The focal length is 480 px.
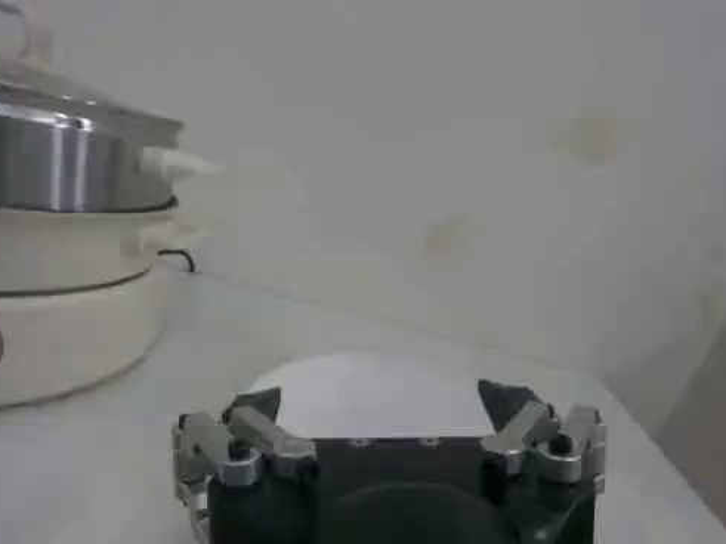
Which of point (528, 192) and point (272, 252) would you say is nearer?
point (528, 192)

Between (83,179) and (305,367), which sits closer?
(83,179)

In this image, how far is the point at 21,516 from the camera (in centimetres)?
26.2

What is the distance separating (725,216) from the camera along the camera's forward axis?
2.055ft

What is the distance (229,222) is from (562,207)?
0.474 m

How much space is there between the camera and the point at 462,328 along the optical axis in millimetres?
706

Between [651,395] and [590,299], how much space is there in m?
0.173

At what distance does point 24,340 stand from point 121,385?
10.1 centimetres

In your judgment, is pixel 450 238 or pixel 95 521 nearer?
pixel 95 521

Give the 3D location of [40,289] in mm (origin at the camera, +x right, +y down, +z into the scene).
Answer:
(-218, 11, 321)

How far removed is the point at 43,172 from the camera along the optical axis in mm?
302

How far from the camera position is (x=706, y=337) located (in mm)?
663

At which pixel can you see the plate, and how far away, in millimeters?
(371, 393), 460 millimeters

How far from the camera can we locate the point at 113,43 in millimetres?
697

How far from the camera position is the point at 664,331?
669mm

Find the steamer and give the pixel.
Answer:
(17, 281)

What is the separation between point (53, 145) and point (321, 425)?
277 mm

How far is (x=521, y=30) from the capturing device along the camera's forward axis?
612 millimetres

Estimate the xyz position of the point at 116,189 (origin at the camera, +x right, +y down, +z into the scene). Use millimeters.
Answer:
(-178, -59, 345)
